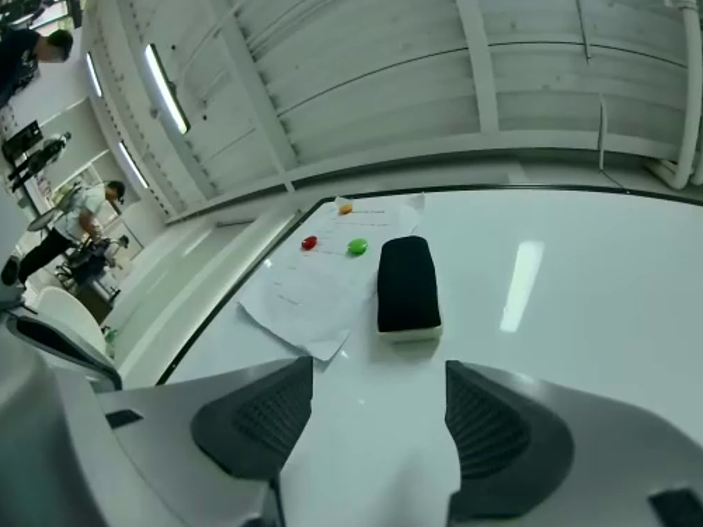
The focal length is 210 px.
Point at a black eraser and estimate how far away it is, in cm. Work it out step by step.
Pixel: (406, 288)
Opposite edges: (376, 288), (437, 288)
Size in the image = 437 - 376 = 61 px
True size ≈ 5.3 cm
Depth = focal length * true size / size in the image = 210 * 5.3 / 61 = 18.2 cm
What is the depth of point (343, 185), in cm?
153.1
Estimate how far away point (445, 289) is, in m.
0.204
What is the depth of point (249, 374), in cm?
6.8
